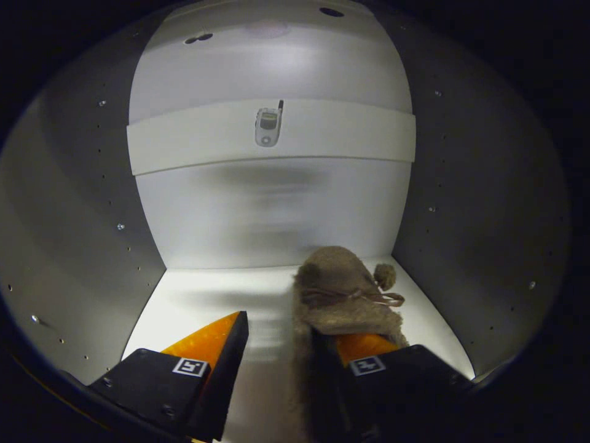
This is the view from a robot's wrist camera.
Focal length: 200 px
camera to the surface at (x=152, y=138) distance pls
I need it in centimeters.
16.1 centimeters
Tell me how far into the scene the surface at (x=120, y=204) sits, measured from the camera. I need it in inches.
6.0 inches
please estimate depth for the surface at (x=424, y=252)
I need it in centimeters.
20.9 centimeters
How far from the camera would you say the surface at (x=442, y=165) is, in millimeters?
167 millimeters
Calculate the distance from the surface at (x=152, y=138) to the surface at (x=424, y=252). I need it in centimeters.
34.9 centimeters
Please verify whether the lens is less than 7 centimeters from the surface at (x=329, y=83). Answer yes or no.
no
